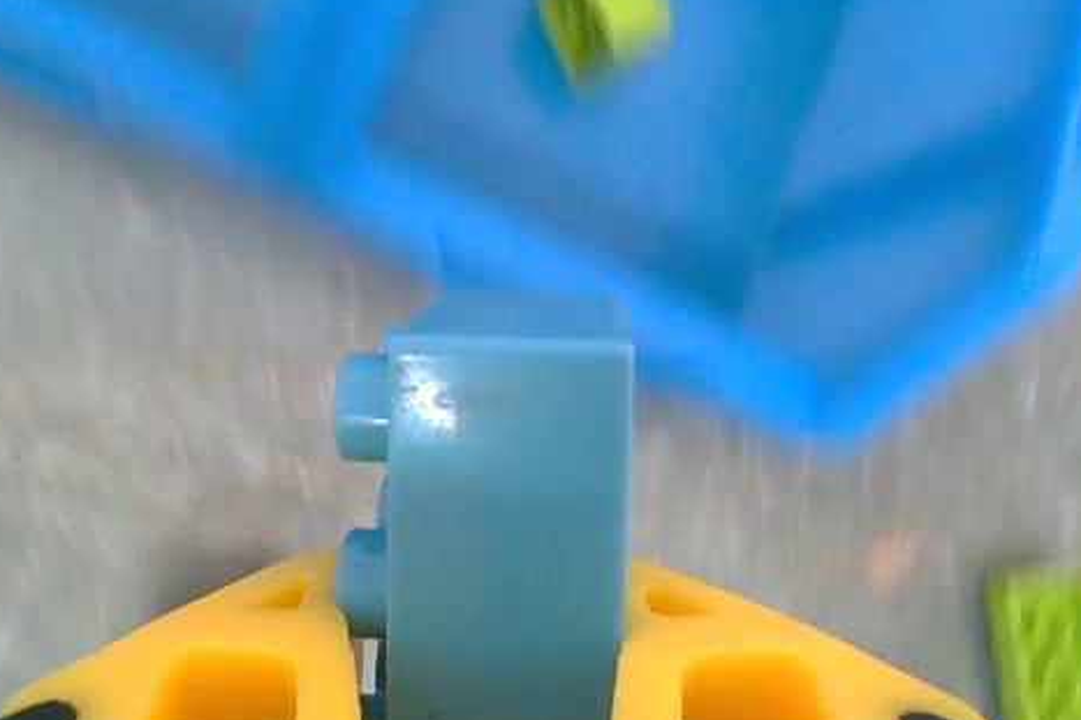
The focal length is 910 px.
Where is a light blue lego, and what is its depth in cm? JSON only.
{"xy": [487, 582], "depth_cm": 7.1}
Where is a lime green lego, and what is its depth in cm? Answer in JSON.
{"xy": [1056, 693], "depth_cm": 27.6}
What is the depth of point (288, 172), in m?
0.200
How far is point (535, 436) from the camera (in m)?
0.070
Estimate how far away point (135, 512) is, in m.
0.233
